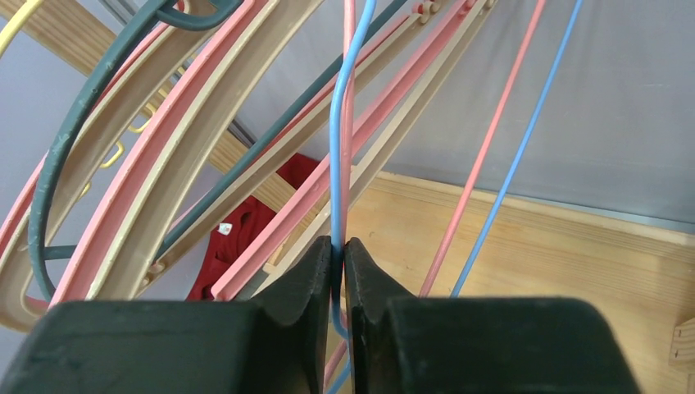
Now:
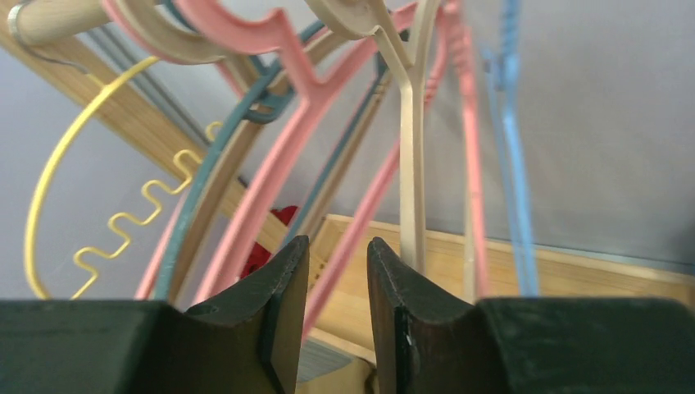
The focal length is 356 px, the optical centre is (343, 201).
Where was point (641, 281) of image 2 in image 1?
[667, 246]
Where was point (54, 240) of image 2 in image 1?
hidden
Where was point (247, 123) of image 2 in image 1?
[172, 30]
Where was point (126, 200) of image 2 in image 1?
hidden
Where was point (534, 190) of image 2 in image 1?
[556, 139]
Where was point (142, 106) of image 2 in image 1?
[90, 24]
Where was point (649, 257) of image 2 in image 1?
[680, 219]
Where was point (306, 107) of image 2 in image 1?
[249, 4]
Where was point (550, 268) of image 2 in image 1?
[564, 227]
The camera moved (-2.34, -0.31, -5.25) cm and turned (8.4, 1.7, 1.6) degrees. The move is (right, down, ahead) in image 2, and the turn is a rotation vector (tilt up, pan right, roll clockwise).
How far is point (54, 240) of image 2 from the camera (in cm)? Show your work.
Match in image 1: hidden, so can't triangulate
Depth ≈ 55.1 cm
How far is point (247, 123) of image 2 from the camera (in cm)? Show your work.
Match in image 1: (172, 30)
Lens distortion: small
Corrected for the turn = (172, 30) rotated by (-8.4, -1.7, -1.6) degrees = (165, 93)
Disparity in x = 165 - 247 = -82 px
Pixels from centre = 165 - 343 = -178 px
Depth = (focal length · move right - pixels from centre · move ahead) / disparity = (356 · (-2.34) - (-178) · (-5.25)) / (-82) = (-833.04 - 934.5) / (-82) = -1767.54 / (-82) = 21.6 cm
